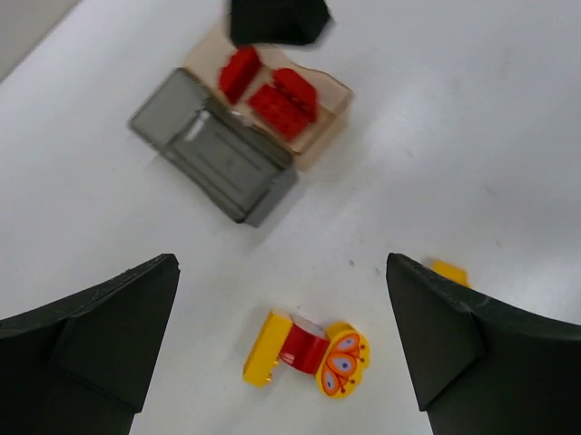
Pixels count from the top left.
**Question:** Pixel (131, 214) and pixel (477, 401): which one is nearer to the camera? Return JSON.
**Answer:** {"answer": "pixel (477, 401)"}

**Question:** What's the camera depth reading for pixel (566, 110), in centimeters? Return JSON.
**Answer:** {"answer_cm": 35.6}

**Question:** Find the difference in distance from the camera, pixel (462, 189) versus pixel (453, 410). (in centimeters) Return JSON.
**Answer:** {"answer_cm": 26.9}

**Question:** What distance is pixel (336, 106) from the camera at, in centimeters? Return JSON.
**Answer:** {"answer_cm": 35.4}

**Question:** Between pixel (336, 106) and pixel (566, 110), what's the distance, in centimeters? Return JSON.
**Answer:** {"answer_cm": 23.4}

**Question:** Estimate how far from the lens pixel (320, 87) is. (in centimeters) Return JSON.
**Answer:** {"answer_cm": 36.2}

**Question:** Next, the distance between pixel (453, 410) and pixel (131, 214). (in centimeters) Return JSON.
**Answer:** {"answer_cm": 39.0}

